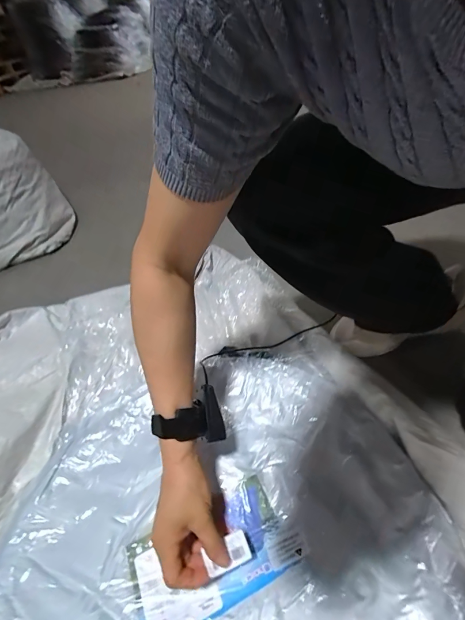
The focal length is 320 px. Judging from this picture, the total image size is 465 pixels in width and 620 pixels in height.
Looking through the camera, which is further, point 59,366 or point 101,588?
point 59,366

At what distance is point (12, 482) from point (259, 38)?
0.601 metres

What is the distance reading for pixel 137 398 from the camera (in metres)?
0.536

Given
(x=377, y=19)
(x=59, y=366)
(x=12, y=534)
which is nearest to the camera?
(x=377, y=19)

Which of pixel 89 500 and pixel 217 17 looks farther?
pixel 89 500

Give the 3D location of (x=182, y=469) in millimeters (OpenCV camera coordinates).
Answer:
(-53, 171, 339)

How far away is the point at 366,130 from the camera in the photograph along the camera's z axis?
0.223 meters

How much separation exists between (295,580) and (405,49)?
0.471 meters

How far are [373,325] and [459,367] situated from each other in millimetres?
186

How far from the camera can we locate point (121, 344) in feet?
2.065

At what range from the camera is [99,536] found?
39.6 cm

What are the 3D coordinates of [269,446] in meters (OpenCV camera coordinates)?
(0.054, 0.199, 0.455)

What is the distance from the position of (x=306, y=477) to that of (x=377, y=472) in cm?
9.0

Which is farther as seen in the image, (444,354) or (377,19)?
(444,354)

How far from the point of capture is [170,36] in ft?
0.638

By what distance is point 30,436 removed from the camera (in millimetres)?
518

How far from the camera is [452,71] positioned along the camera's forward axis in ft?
0.523

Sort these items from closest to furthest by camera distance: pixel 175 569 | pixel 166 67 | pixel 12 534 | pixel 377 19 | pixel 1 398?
1. pixel 377 19
2. pixel 166 67
3. pixel 175 569
4. pixel 12 534
5. pixel 1 398

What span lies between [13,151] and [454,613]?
1399 mm

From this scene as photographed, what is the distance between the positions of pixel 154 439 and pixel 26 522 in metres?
0.183

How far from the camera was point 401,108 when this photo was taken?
0.194m

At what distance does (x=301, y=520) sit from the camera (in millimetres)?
385

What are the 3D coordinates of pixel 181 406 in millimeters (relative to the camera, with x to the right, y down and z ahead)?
(-56, 109, 354)
